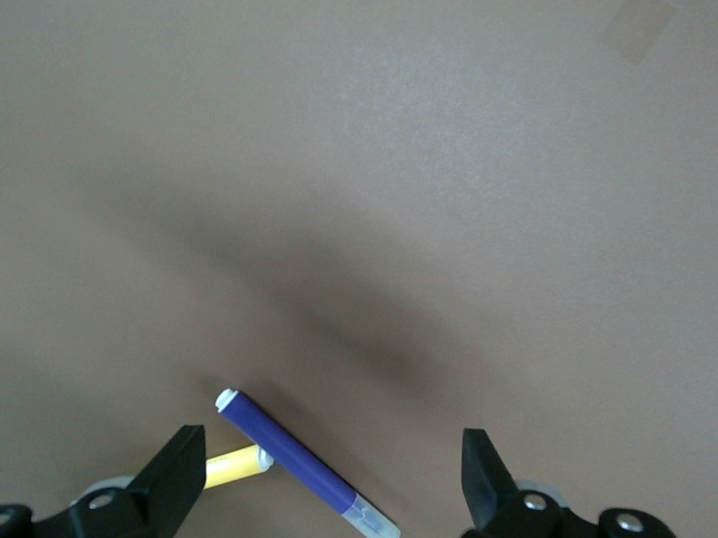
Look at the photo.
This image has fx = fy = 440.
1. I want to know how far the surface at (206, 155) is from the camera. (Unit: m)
The surface at (206, 155) sits about 0.227 meters away.
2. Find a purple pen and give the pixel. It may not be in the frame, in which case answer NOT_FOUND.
(297, 462)
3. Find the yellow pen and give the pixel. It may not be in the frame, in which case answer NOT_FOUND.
(236, 466)
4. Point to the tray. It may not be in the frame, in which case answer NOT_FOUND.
NOT_FOUND
